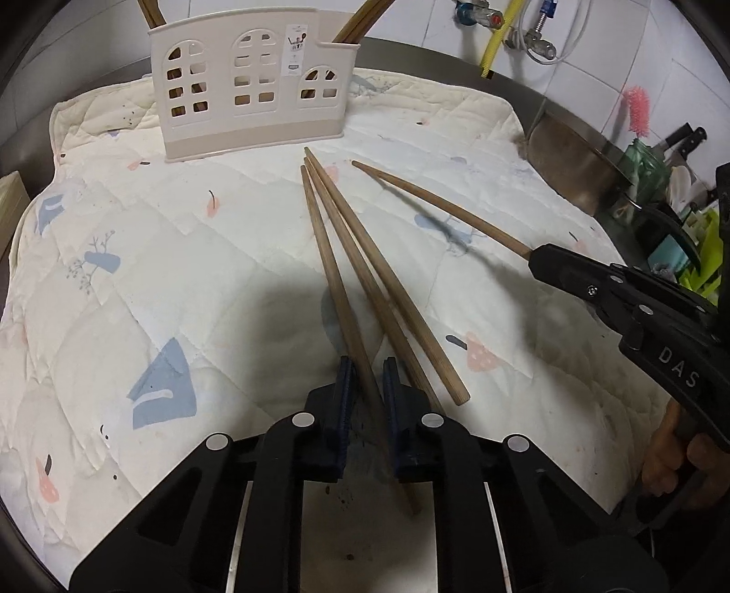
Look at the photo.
**Say the depth of the cream utensil holder seen at <256, 87>.**
around 18.1 cm

**How far into the scene is the surface at <366, 59>, counting from the camera?**
around 27.8 cm

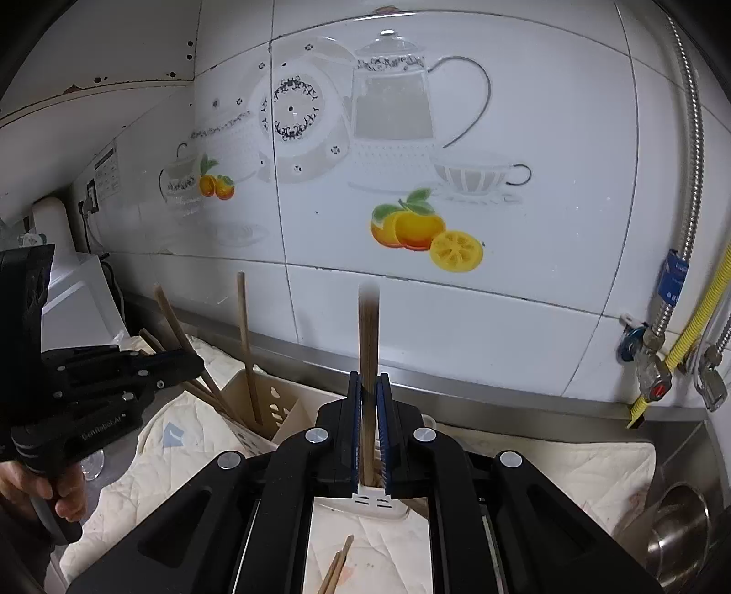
**Say the depth of the cloth seen at <174, 457>.**
around 29.5 cm

**How far into the scene is the surface at <433, 417>, counting from the camera?**
around 29.6 cm

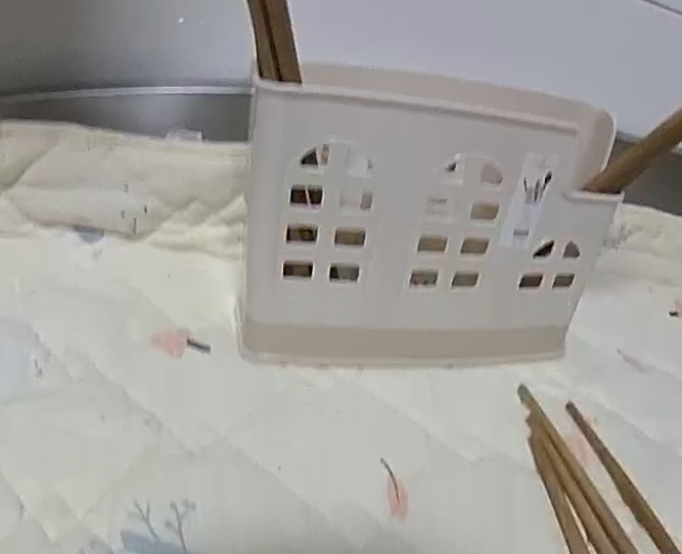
**Say the depth of the surface at <75, 522>.**
around 21.6 cm

**How far into the scene is the surface at <358, 286>, counting from the camera?**
around 30.8 cm

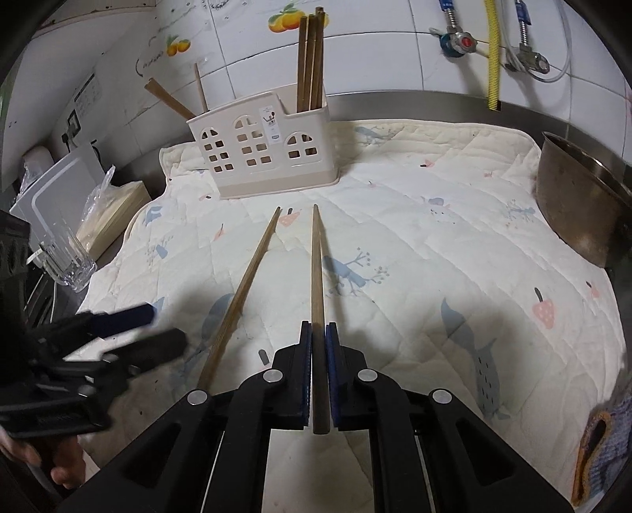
**Say the depth of the bagged box seen at <111, 213>.**
around 39.5 cm

**How far into the scene is the quilted mat seen at <435, 245>, counting from the camera?**
around 20.1 cm

